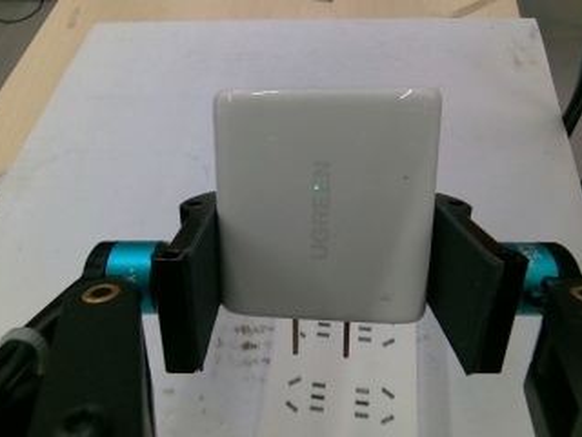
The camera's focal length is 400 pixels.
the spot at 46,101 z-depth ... 43 cm
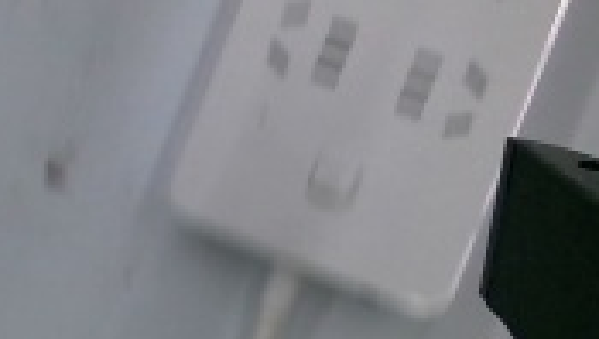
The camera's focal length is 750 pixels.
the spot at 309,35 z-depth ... 22 cm
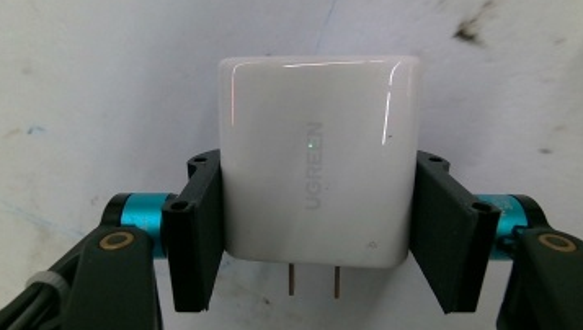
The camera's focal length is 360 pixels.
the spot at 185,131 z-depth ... 13 cm
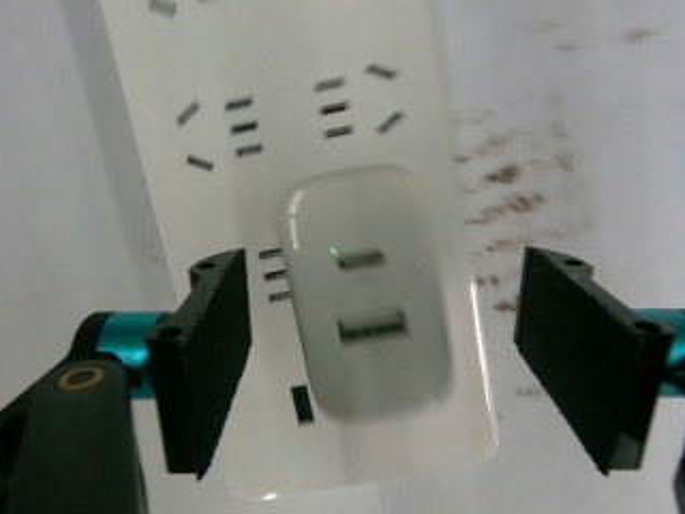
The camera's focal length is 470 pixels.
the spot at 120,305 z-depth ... 16 cm
